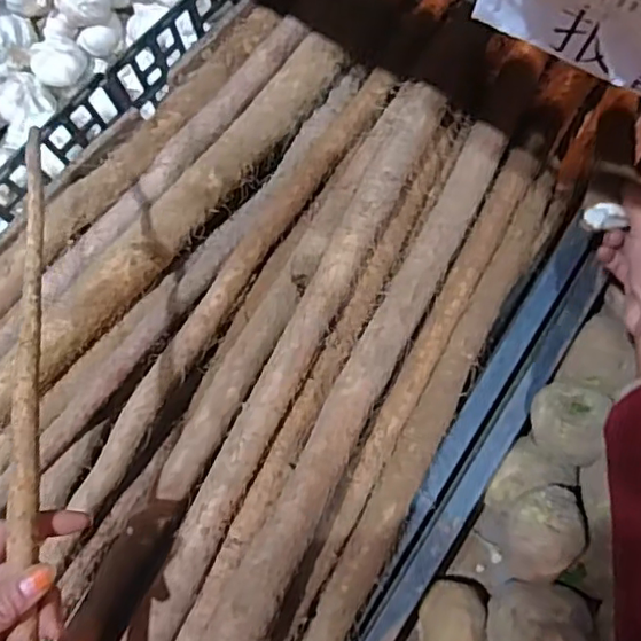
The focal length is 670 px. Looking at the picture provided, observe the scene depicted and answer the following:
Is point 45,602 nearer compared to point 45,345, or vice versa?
point 45,602

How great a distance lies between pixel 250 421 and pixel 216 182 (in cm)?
19.8

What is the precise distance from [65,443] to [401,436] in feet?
0.867

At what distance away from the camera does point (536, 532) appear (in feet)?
1.655

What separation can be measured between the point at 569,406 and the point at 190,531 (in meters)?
0.299

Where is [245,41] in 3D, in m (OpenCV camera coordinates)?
(-0.065, -0.239, 0.571)

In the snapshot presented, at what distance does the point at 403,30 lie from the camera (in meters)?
0.569

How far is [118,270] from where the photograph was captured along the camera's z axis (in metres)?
0.516

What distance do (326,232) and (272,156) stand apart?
9.7 cm

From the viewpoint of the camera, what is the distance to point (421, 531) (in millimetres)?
540

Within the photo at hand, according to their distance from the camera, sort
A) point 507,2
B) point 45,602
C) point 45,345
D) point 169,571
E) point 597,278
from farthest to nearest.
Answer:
point 597,278 → point 45,345 → point 169,571 → point 45,602 → point 507,2

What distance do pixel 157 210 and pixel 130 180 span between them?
0.138 feet

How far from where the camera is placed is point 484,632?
554mm

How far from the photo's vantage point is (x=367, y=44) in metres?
0.563

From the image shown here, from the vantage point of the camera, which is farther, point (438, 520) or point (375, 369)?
point (438, 520)

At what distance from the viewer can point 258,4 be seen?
577mm

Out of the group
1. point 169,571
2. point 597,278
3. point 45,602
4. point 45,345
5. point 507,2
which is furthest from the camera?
point 597,278

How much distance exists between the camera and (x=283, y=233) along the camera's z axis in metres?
0.540

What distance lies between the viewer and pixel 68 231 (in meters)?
0.539

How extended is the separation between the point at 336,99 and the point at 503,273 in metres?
0.208

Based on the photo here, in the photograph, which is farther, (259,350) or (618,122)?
(618,122)

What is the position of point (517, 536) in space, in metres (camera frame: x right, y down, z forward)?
(0.150, 0.165, 0.517)

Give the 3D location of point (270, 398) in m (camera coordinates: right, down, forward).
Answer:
(-0.036, 0.055, 0.470)
